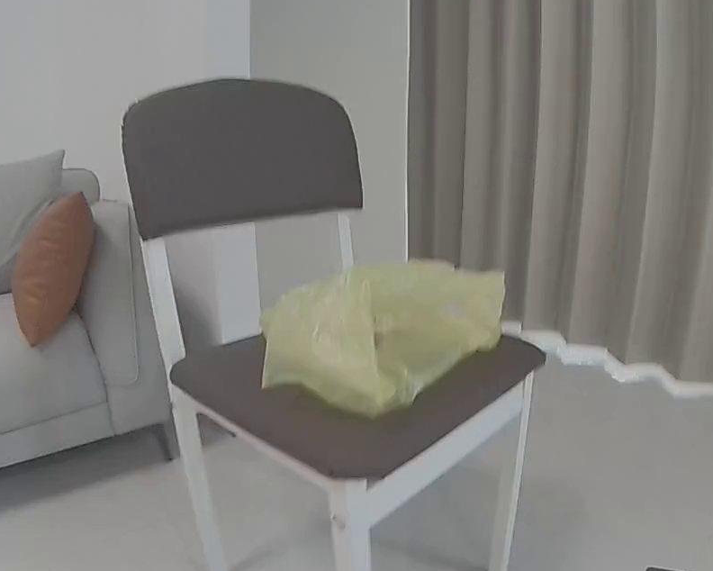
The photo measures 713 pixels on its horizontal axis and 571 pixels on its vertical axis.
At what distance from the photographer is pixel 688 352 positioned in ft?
4.292

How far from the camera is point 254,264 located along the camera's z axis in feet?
4.011

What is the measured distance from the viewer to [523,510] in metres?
0.872

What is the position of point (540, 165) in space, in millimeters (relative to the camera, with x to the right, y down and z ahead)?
(706, -483, 1733)

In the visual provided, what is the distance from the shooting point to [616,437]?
3.677 feet

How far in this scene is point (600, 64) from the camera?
148.0 cm

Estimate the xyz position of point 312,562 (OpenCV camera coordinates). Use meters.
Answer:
(-0.091, 0.507, 0.774)

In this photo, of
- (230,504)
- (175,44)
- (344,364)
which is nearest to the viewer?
(344,364)

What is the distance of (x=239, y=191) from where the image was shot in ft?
2.193

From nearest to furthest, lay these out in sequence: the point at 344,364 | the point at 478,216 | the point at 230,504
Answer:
1. the point at 344,364
2. the point at 230,504
3. the point at 478,216

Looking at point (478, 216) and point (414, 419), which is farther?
point (478, 216)

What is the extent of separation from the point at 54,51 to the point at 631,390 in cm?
233.3

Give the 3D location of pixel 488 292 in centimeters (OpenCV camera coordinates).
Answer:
(17.2, 0.7, 59.9)

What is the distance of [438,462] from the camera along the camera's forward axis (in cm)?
46.7

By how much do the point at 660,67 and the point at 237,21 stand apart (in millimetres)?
1277

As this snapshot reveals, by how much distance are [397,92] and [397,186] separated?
47.3cm

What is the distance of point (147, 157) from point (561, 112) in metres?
1.588

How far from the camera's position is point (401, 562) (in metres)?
0.760

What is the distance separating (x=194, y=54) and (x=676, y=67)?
4.705 feet

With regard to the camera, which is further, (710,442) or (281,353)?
(710,442)

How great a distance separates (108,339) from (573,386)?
1.386m

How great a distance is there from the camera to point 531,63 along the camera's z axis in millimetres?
1751
